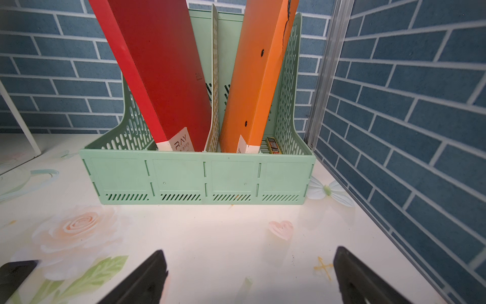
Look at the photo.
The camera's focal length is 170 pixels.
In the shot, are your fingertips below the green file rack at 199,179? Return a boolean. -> True
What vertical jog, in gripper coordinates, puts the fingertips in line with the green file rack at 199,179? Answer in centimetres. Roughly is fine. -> 6 down
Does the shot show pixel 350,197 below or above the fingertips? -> Above
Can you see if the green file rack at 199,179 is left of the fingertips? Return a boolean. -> True
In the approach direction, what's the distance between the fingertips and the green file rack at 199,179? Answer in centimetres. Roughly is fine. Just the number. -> 15
